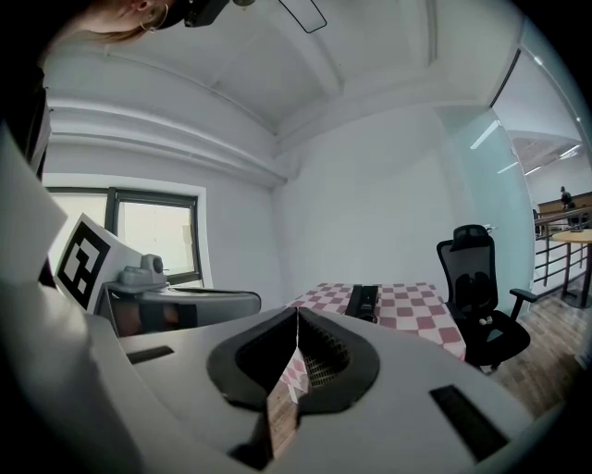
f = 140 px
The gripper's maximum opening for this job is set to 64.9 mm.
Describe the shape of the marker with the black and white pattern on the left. Flat and square
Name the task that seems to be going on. Handling something at a checkered table with a gripper
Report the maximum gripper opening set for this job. The maximum gripper opening is set to 64.9 mm.
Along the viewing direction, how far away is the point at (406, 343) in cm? 4.4 centimetres
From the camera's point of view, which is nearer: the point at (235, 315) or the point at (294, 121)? The point at (235, 315)
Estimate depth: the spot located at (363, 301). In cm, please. 55.1 centimetres
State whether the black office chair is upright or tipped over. The black office chair is upright.
